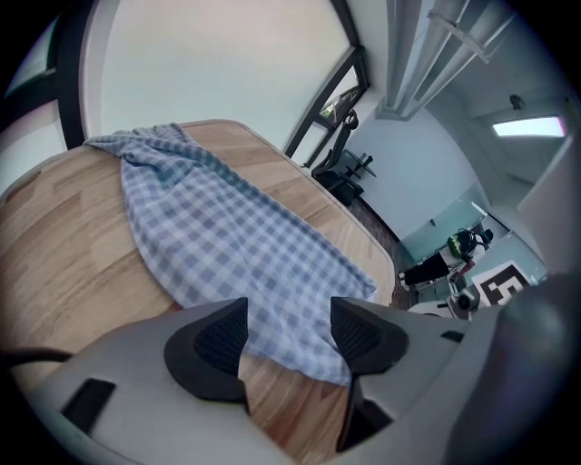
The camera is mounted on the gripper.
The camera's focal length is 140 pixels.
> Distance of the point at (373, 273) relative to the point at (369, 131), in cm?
approx 315.2 centimetres
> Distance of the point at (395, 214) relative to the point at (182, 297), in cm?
approx 360.4 centimetres
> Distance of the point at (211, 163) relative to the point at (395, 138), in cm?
approx 331.2 centimetres
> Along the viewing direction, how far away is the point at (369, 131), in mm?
That's 2172 millimetres.
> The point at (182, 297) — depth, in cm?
Depth: 9.5 centimetres.
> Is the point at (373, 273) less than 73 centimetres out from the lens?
yes
